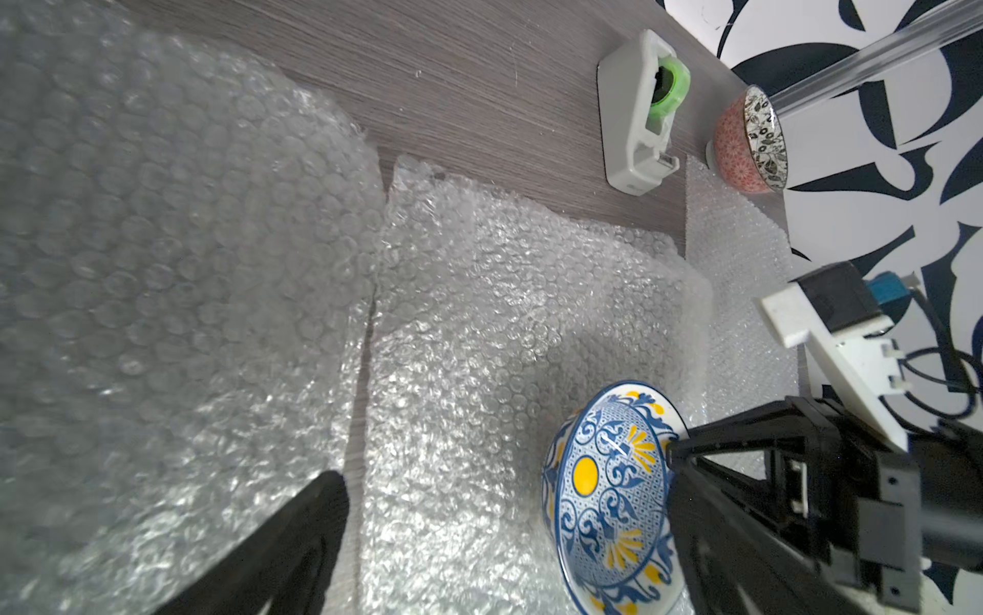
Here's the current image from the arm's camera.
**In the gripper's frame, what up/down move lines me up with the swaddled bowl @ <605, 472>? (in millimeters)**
Move the gripper 106 mm down.

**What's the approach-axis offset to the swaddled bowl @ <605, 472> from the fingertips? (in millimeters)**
That'd be 88 mm.

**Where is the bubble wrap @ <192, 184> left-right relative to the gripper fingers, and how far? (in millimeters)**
I'd say 127 mm left.

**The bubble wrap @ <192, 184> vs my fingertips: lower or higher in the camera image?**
The bubble wrap @ <192, 184> is higher in the camera image.

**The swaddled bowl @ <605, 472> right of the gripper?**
yes

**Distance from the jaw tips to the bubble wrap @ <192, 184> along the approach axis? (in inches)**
The bubble wrap @ <192, 184>: 3.3 in.

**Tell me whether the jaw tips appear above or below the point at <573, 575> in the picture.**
The jaw tips appear above the point at <573, 575> in the picture.

